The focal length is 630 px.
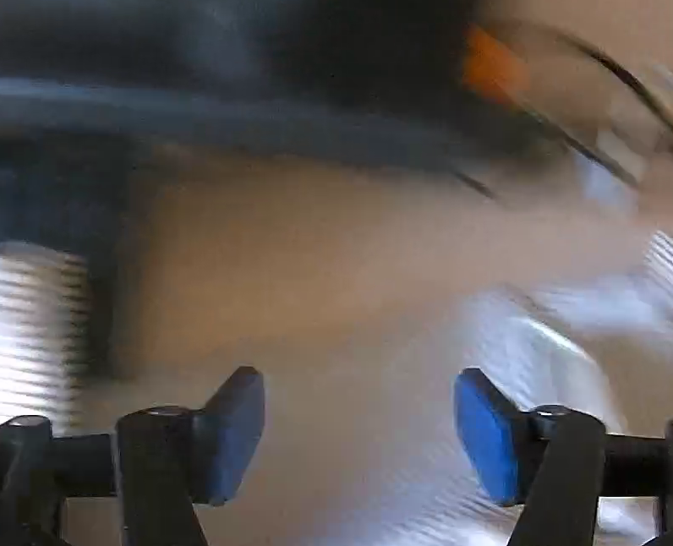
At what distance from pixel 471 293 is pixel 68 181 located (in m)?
0.191

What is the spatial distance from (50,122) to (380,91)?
124 millimetres

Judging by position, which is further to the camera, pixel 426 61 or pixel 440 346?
pixel 440 346

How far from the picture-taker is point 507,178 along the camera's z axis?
0.363 m

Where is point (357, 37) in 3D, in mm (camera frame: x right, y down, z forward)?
(6, -74, 190)

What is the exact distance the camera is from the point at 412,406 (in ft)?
0.828

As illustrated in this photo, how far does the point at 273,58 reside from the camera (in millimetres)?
197

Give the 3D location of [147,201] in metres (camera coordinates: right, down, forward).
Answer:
(-0.099, -0.036, 0.321)

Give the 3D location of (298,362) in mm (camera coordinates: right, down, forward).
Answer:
(-16, 37, 263)

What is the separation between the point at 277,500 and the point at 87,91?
16.2 centimetres

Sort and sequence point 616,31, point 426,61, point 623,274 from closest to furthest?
point 426,61 → point 623,274 → point 616,31

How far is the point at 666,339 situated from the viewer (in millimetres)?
238

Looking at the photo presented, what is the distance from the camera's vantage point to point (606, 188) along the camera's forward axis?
1.203ft

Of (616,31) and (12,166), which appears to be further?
(616,31)

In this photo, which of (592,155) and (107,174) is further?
(592,155)

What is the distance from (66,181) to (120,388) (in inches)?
3.57

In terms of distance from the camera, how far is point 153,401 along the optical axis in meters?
0.241

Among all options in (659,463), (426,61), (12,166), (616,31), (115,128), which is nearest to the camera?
(659,463)

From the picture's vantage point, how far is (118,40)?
198 mm

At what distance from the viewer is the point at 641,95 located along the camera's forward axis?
11.92 inches

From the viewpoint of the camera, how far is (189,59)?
200mm
